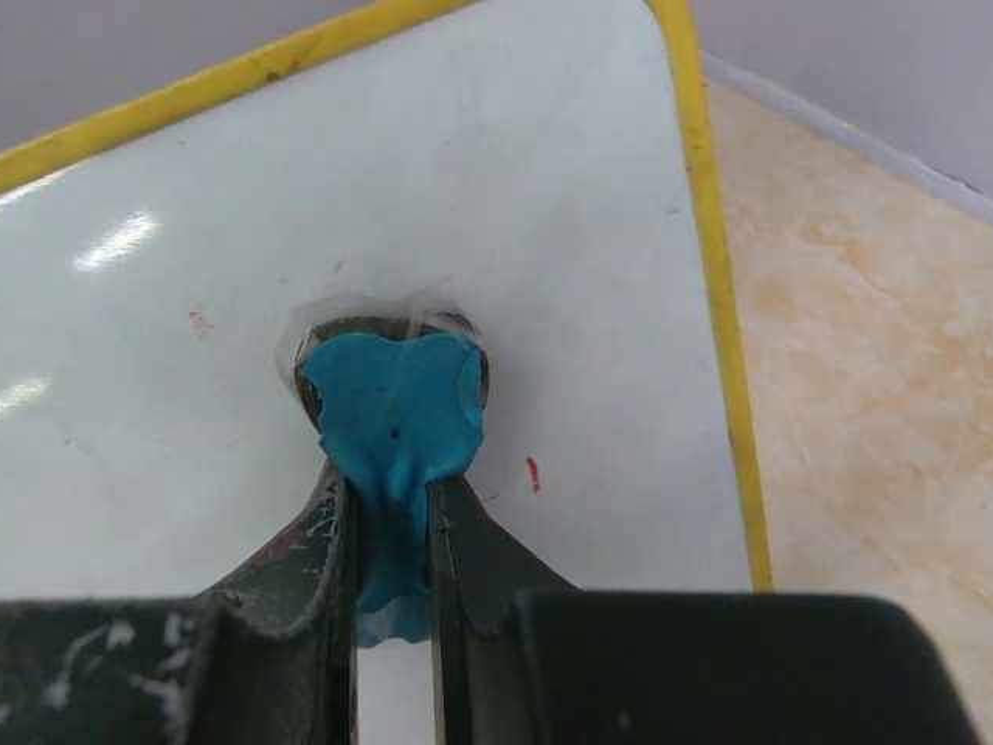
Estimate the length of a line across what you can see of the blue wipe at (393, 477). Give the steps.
True size ~ 5.4 cm
Endpoints: (390, 341), (397, 637)
Apparent size = sqrt((397 - 390)**2 + (637 - 341)**2) = 296 px
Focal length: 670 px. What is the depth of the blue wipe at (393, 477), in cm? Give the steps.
Distance from the camera = focal length * true size / apparent size = 670 * 5.4 / 296 = 12.2 cm
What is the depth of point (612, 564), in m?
0.174
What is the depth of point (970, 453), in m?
0.311
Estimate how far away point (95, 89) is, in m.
0.460
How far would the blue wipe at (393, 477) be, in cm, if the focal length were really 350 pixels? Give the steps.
Distance from the camera = focal length * true size / apparent size = 350 * 5.4 / 296 = 6.4 cm
